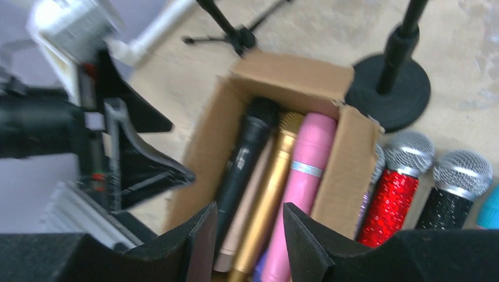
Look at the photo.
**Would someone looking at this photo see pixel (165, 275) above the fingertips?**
no

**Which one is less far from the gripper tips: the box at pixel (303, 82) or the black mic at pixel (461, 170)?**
box

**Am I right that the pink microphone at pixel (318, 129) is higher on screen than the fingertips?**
yes

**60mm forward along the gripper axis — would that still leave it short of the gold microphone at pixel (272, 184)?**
yes

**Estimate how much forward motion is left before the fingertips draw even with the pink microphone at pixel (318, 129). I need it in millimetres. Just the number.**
135

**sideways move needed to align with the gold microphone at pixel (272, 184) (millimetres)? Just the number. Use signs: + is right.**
28

